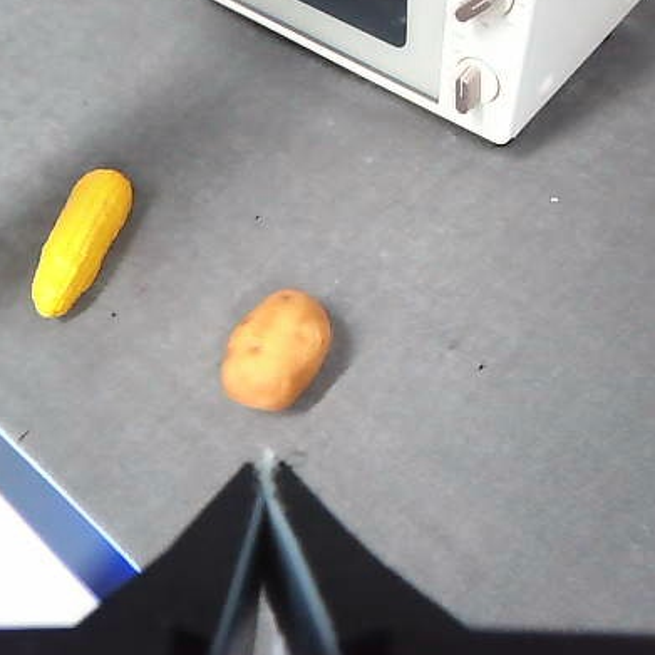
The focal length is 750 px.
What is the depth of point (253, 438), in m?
0.518
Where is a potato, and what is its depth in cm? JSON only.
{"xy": [278, 345], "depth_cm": 49.0}
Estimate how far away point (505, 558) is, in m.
0.460
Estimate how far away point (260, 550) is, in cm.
11.5
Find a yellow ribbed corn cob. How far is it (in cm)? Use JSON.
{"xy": [92, 218], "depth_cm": 57.9}
